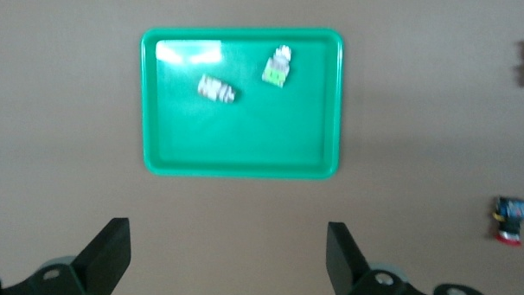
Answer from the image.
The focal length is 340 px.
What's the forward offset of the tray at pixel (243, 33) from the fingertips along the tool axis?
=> Roughly 40.4cm ahead of the tips.
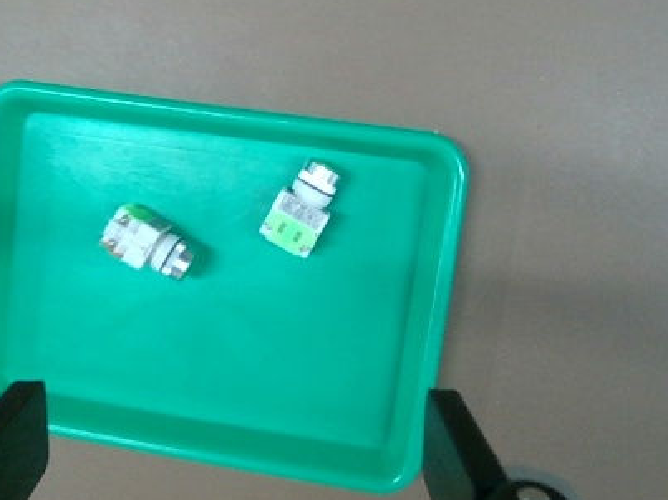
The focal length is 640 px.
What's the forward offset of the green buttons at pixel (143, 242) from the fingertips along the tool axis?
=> Roughly 27.1cm ahead of the tips.
